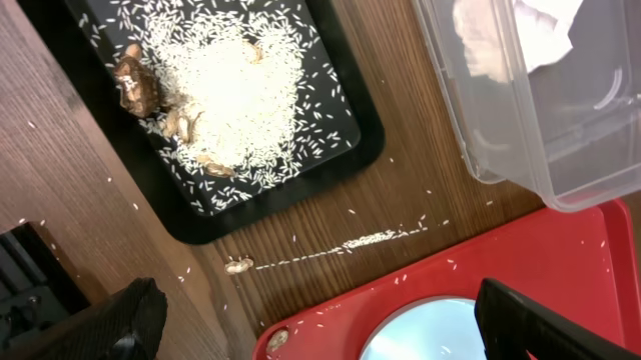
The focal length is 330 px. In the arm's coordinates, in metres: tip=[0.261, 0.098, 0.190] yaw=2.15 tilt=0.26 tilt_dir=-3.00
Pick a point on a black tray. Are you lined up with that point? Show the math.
Black tray: pixel (192, 228)
Going straight down, the gripper lands at: (294, 170)
Gap right in the image: about -0.088 m
Gap up in the image: about -0.047 m
Image right, in the arm's axes = (cos(yaw), sin(yaw)) = (cos(2.15), sin(2.15)) = (-0.547, 0.837)
Image up, in the arm's axes = (-sin(yaw), cos(yaw)) = (-0.837, -0.547)
Move = gap right * image right + gap up * image up = -0.088 * (-0.547, 0.837) + (-0.047) * (-0.837, -0.547) = (0.087, -0.048) m
New position = tip + move = (0.261, 0.098) + (0.087, -0.048) = (0.348, 0.050) m
Length of the move = sqrt(0.087^2 + (-0.048)^2) = 0.099 m
Lined up (within 0.02 m)? 0.099 >= 0.02, so no
